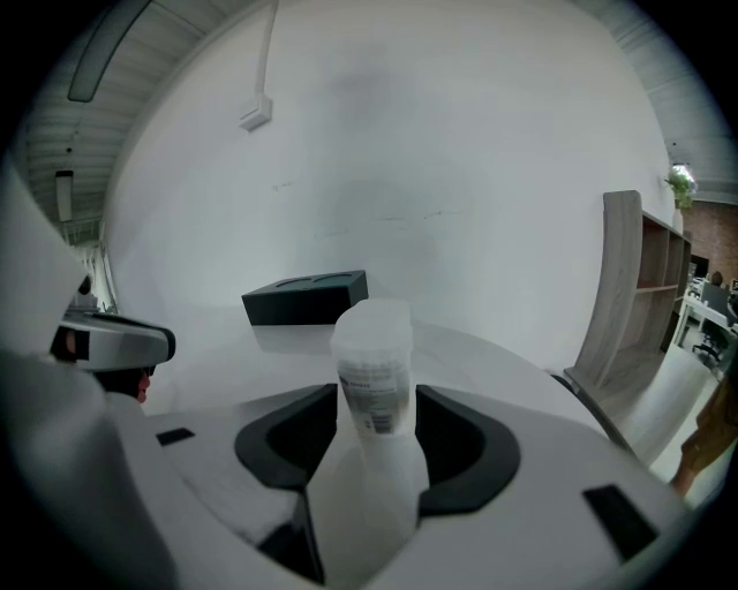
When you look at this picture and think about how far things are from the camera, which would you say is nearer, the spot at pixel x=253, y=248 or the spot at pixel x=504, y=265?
the spot at pixel x=504, y=265
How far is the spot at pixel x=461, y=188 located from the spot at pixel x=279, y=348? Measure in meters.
approximately 0.471 metres
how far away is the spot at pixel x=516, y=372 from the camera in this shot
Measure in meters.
approximately 0.146 metres
